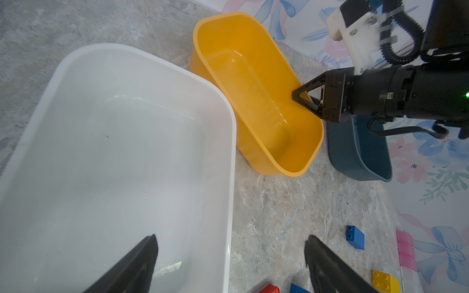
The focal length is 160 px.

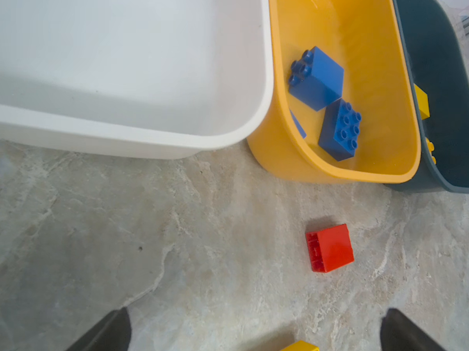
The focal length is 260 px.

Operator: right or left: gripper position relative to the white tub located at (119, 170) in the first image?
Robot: right
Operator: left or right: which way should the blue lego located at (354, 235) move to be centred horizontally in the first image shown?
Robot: left
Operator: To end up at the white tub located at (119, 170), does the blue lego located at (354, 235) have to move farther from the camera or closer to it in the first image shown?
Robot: closer
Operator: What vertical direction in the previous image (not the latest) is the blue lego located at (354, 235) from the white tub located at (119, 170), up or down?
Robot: down
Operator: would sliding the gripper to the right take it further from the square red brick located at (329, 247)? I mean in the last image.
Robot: no
